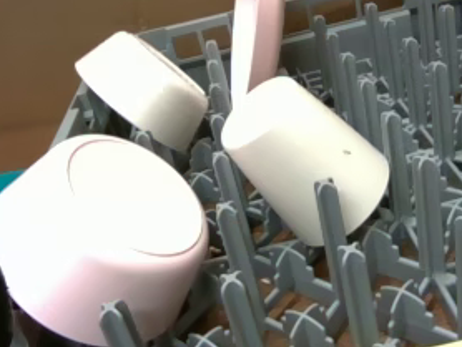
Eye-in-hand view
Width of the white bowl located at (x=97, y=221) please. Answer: 106 mm.
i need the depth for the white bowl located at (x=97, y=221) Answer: 251 mm.
